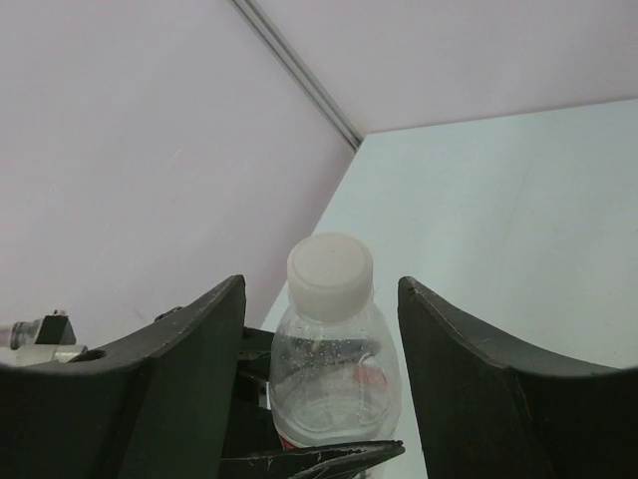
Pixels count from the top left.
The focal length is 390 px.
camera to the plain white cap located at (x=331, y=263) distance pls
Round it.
15 centimeters
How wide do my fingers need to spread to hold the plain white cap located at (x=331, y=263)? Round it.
3 centimeters
